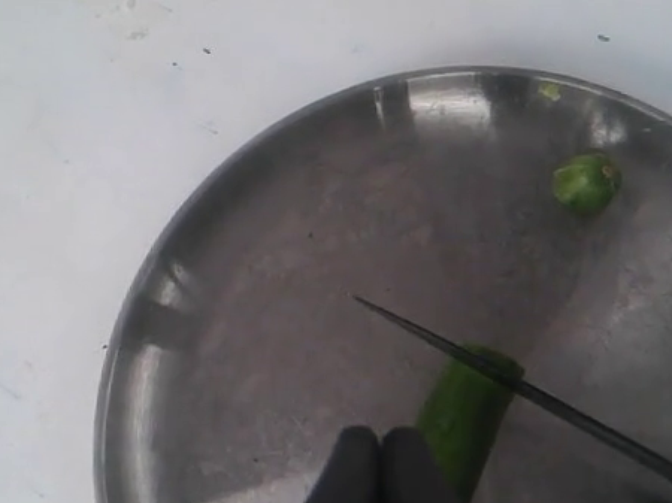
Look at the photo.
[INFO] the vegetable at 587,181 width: 2.3 centimetres
